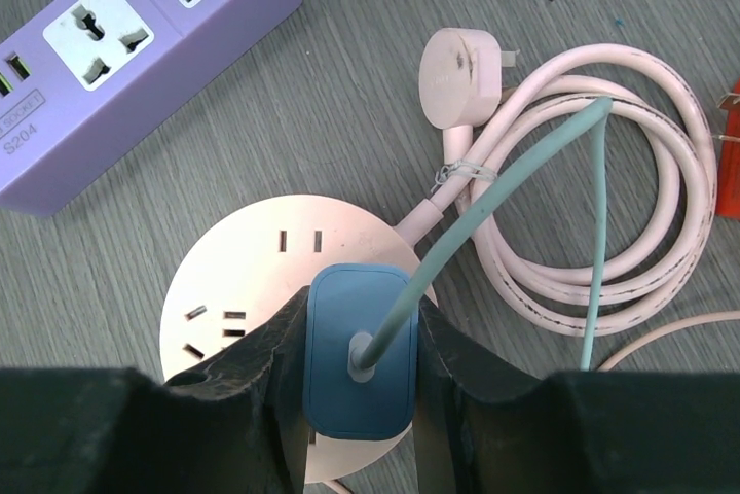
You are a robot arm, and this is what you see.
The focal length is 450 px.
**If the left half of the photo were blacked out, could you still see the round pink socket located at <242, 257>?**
no

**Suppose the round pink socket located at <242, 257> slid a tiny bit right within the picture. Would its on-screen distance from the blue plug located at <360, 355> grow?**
no

